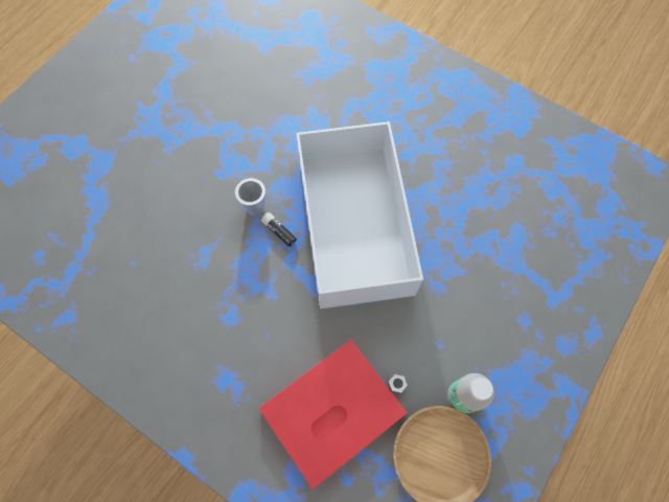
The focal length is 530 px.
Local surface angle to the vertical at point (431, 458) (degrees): 90
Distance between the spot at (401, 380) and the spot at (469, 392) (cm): 12.2
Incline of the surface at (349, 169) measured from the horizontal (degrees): 0
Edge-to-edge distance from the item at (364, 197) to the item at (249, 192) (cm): 6.6
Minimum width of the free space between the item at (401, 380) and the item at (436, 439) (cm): 3.7
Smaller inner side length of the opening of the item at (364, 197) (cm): 15.6
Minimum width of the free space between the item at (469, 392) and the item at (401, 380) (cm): 6.7
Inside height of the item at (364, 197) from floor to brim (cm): 8.6
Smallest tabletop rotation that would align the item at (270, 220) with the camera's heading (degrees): 45
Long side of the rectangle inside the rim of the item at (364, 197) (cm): 28.5
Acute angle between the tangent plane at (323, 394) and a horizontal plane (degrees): 0
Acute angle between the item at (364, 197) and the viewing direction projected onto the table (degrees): 9
